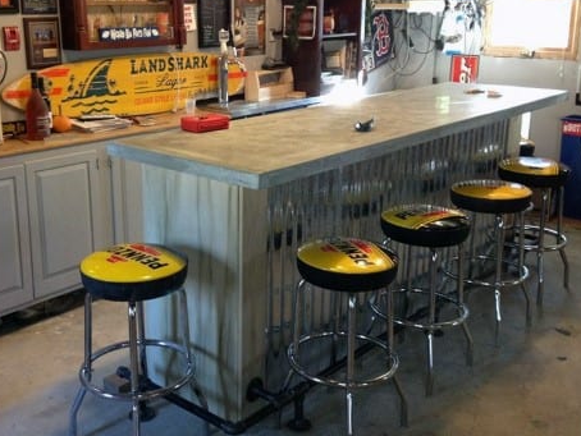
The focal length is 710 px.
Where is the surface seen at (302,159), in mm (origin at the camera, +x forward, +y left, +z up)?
(2312, -39, 192)

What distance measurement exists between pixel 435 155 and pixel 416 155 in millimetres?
189

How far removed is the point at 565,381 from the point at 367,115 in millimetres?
1391

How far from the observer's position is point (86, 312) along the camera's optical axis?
7.83 ft

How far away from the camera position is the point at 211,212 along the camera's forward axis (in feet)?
7.91

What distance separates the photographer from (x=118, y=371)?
2.84m

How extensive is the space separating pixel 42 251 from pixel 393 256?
1719 millimetres

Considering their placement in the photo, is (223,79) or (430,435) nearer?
(430,435)

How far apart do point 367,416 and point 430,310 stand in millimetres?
533

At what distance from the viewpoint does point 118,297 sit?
2166 millimetres

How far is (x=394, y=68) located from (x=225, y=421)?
14.0 feet

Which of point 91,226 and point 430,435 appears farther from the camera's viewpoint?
point 91,226

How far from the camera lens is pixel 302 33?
188 inches

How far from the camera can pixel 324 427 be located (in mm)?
2632

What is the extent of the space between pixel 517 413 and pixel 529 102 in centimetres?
158

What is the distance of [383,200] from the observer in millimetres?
3136

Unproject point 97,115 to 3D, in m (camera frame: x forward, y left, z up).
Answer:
(3.83, 1.05, 0.56)

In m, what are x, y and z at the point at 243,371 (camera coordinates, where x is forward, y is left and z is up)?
(2.50, 0.16, -0.54)

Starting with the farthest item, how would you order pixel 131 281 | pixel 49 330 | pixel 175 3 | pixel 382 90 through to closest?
pixel 382 90, pixel 175 3, pixel 49 330, pixel 131 281

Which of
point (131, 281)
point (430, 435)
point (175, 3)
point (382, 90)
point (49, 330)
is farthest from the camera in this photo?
point (382, 90)

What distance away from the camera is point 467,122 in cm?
308

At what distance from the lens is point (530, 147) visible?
4524 mm

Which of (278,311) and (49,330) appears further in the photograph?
(49,330)
